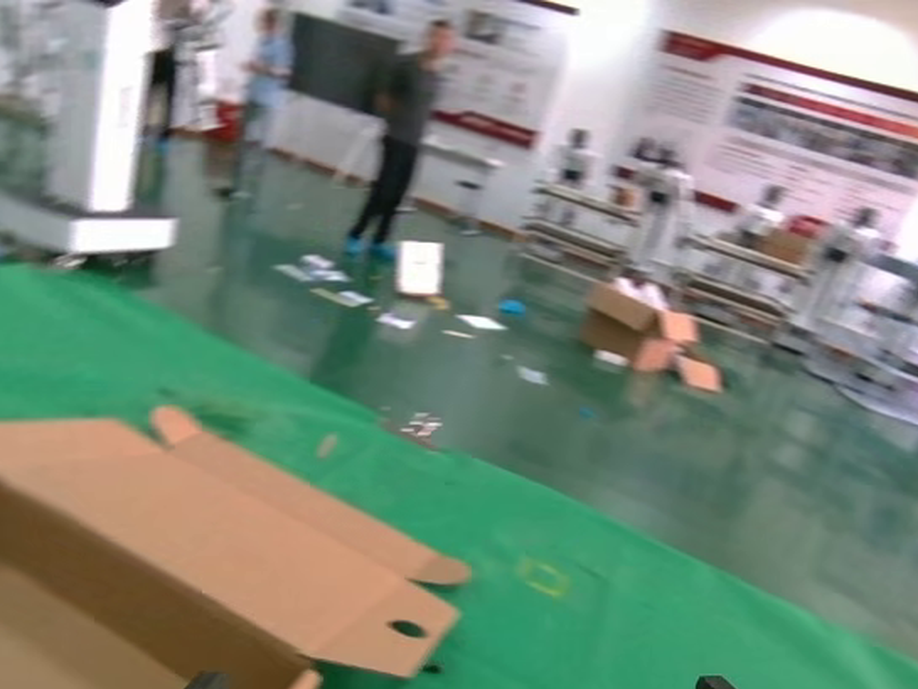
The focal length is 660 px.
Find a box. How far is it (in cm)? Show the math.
Pixel: (629, 327)
Opposite edges: (588, 310), (678, 349)
Apparent size = sqrt((678 - 588)**2 + (349 - 310)**2) = 98 px
Real size ~ 57.5 cm
Depth = focal length * real size / apparent size = 660 * 57.5 / 98 = 387.2 cm
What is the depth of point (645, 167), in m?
5.41
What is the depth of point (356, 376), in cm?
278.6
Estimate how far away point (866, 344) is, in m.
5.00
